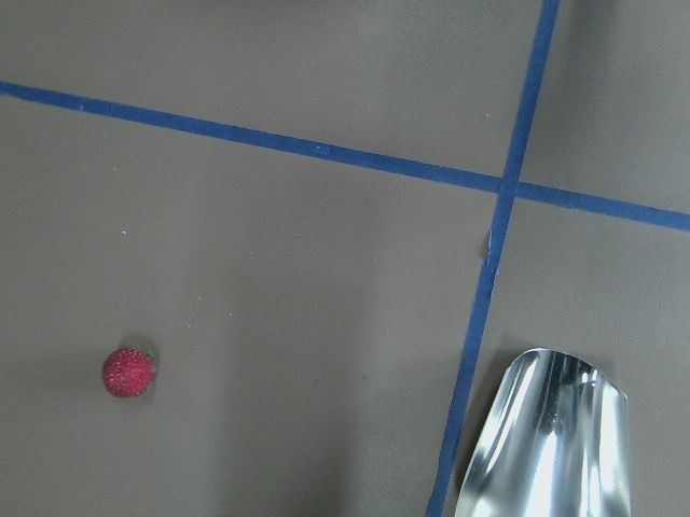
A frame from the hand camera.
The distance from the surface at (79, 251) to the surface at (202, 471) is 17.1 cm.
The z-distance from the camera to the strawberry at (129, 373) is 31.2 cm.
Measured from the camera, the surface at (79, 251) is 33.9 cm away.
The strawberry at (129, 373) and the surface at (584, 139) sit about 31.8 cm from each other.
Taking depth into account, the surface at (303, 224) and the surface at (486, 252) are 11.8 cm apart.
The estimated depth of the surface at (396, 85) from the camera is 31.7 cm.
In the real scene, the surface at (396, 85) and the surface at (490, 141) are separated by 6.9 cm, point to point.
